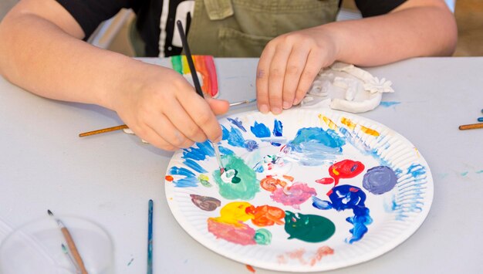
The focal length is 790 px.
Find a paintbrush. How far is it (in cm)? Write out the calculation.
Pixel: (125, 126)
Edge pixels: (79, 136), (255, 99)
Size in pixels = sqrt((255 - 79)^2 + (136 - 99)^2) = 180 px
Actual size: about 16.6 cm
Depth = focal length * actual size / size in pixels = 790 * 16.6 / 180 = 72.9 cm
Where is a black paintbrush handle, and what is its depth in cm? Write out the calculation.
Pixel: (189, 59)
Edge pixels: (177, 20), (201, 96)
Size in pixels = sqrt((201 - 177)^2 + (96 - 20)^2) = 80 px
Actual size: about 6.9 cm
Depth = focal length * actual size / size in pixels = 790 * 6.9 / 80 = 68.1 cm
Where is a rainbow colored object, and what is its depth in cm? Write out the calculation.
Pixel: (201, 69)
Edge pixels: (174, 55), (217, 85)
Size in pixels = sqrt((217 - 174)^2 + (85 - 55)^2) = 52 px
Actual size: about 5.4 cm
Depth = focal length * actual size / size in pixels = 790 * 5.4 / 52 = 82.0 cm
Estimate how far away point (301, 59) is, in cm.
74.7
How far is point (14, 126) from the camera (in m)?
0.742
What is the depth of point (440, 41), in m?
0.867
